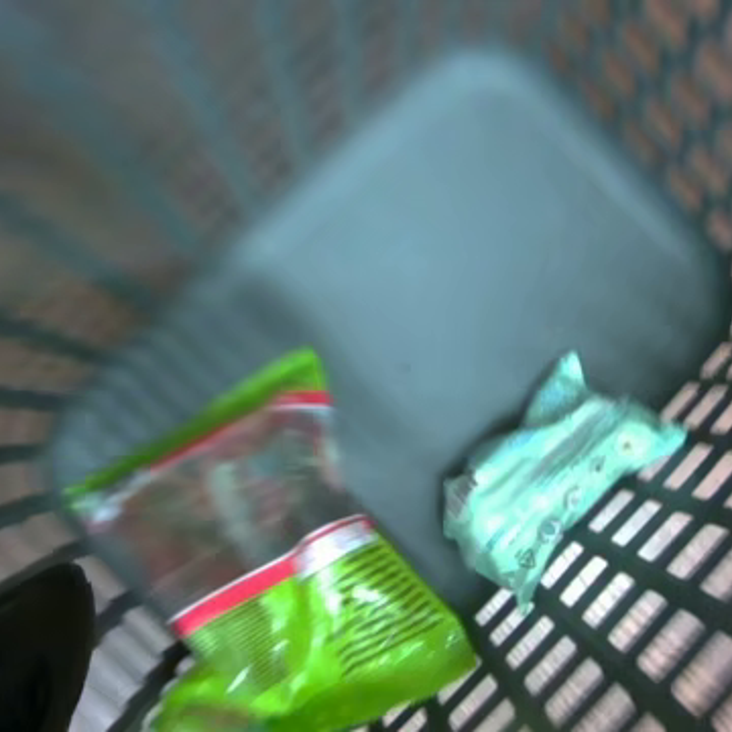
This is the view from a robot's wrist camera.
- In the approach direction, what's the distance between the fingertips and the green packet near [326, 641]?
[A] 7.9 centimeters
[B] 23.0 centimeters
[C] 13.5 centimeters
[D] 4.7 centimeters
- C
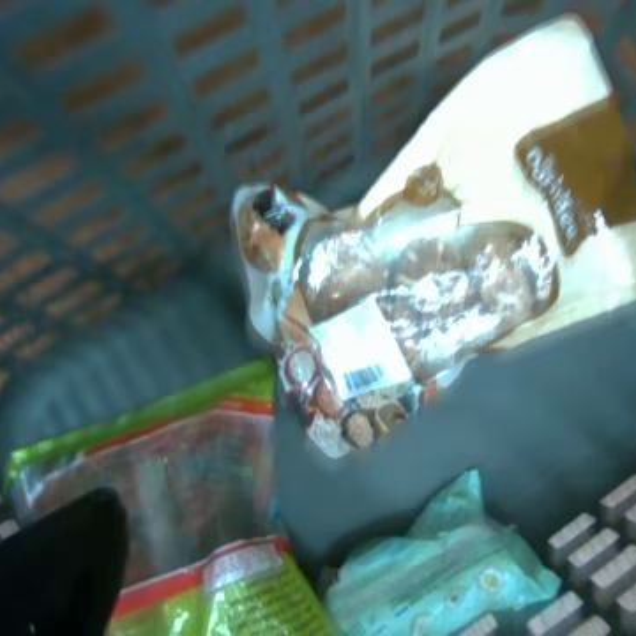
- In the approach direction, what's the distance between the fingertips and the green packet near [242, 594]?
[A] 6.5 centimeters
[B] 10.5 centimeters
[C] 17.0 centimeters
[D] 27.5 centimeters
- B
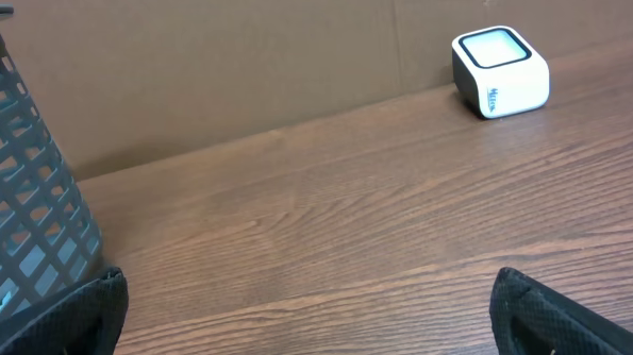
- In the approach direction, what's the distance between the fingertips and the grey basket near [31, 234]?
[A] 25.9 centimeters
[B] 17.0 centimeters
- B
